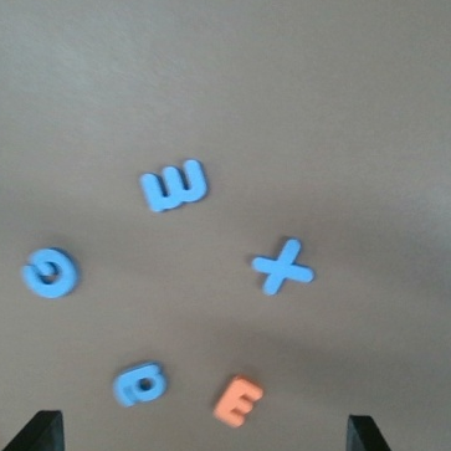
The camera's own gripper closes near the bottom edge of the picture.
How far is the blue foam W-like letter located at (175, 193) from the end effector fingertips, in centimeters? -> Approx. 16.7 centimeters.
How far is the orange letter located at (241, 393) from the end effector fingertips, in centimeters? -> Approx. 15.8 centimeters.
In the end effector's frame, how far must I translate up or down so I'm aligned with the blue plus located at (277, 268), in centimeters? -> Up 4.1 centimeters.
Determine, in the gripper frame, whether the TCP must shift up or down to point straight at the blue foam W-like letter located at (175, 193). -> Up.
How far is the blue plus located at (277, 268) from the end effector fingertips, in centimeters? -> Approx. 15.3 centimeters.
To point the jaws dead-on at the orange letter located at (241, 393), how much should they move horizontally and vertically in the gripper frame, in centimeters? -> Right 1.4 centimeters; down 4.3 centimeters.
